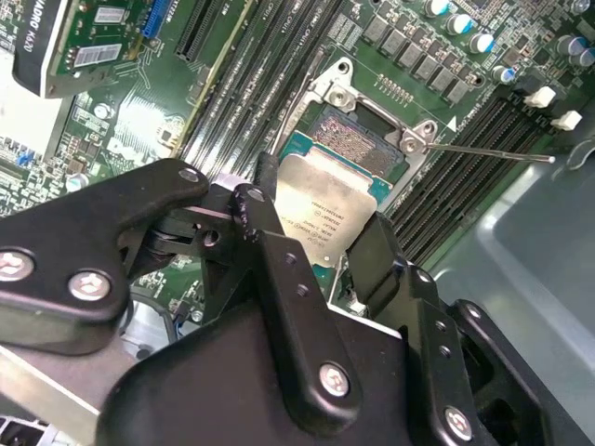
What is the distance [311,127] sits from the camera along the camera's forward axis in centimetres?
19.4

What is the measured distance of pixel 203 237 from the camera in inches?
4.10

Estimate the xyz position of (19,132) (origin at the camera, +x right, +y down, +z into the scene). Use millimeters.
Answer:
(-141, -45, 185)

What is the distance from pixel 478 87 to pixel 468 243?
0.091 metres

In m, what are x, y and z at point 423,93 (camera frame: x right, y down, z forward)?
(0.065, -0.066, 0.188)

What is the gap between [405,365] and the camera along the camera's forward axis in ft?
0.275

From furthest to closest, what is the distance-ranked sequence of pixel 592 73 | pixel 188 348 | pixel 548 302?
pixel 592 73, pixel 548 302, pixel 188 348

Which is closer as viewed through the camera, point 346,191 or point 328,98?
point 346,191

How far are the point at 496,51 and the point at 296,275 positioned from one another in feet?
0.556

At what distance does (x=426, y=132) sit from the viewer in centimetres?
19.8

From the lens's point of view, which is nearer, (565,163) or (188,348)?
(188,348)

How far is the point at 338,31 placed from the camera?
0.175 meters

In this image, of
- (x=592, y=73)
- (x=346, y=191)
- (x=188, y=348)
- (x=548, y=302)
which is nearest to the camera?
(x=188, y=348)

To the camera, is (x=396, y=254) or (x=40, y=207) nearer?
(x=40, y=207)

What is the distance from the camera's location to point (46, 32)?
0.361 ft

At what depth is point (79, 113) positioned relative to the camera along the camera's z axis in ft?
0.622

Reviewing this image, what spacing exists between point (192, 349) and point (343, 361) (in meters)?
0.026

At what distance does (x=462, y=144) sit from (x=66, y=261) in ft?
0.631

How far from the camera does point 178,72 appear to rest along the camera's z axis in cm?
18.1

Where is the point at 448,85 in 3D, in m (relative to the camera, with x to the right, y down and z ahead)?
(0.077, -0.069, 0.185)

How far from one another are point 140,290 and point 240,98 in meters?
0.143

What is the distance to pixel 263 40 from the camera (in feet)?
0.572

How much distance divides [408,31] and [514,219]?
0.388 feet
